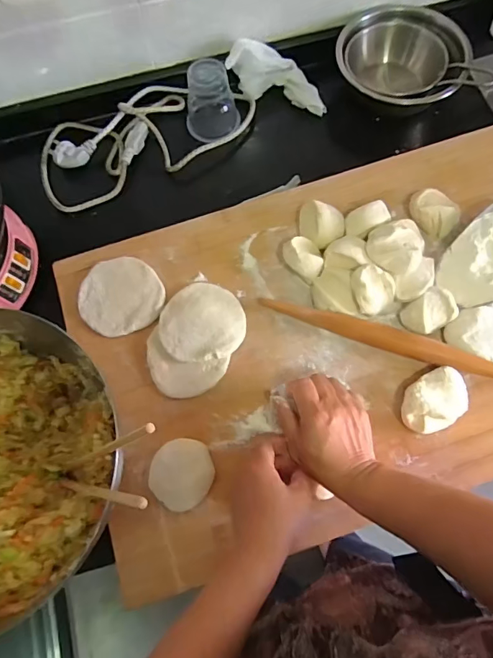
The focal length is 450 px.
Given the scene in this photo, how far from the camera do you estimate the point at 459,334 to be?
485 millimetres

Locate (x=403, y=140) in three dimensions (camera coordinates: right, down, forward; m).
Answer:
(0.233, -0.279, 0.663)

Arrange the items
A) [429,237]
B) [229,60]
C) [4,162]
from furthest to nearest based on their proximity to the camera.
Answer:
[4,162] > [229,60] > [429,237]

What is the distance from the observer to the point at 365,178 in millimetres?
573

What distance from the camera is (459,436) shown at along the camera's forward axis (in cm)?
46.5

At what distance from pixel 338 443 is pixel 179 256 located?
0.291 meters

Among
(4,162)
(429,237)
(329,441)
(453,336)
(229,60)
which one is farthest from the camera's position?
(4,162)

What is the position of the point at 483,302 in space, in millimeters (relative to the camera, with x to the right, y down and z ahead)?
(260, -29, 489)

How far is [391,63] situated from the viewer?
0.623 m

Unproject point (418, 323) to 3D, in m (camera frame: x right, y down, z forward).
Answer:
(0.190, -0.006, 0.492)

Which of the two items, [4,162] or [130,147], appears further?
[4,162]

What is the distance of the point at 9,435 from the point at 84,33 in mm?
488

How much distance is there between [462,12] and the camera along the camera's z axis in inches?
25.10

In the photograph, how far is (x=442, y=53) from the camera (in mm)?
589

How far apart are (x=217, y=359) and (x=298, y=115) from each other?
42.3 cm

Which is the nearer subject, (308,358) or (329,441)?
(329,441)

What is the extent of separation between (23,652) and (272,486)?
3.265 ft

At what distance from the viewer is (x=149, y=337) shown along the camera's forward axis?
0.510m

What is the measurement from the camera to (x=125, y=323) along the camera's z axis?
0.519 m

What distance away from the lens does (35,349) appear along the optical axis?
0.471 m

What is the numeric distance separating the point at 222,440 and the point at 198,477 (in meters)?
0.046

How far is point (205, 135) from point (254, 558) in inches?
21.04
